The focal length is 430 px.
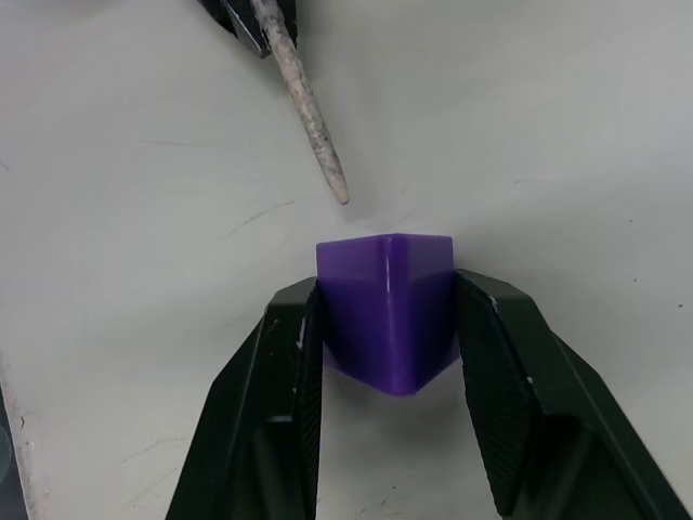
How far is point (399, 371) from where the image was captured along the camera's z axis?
7.5 cm

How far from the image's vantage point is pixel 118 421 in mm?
100

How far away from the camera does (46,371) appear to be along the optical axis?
0.102 meters

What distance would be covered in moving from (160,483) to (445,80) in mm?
119

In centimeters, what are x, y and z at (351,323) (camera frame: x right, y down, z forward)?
(0.1, 1.3, 8.5)

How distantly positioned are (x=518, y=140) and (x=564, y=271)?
0.110 feet

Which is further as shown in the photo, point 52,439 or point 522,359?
point 52,439

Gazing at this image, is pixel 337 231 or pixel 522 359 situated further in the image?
pixel 337 231

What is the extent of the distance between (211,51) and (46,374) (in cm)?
9.1

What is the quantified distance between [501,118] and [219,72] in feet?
0.240

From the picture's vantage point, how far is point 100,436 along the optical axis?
0.328 feet

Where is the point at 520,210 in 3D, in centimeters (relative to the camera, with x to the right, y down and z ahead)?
(4.1, -1.1, 10.1)

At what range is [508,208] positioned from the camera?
3.97 inches

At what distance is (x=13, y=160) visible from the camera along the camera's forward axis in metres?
0.110

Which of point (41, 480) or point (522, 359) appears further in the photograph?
point (41, 480)

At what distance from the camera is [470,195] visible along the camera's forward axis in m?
0.102

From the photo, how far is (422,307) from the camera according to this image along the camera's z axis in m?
0.080

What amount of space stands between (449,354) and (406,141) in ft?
0.170

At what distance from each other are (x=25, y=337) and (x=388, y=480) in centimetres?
9.4

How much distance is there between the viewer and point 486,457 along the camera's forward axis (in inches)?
3.00

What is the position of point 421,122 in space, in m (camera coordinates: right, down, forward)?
(0.019, -0.033, 0.104)
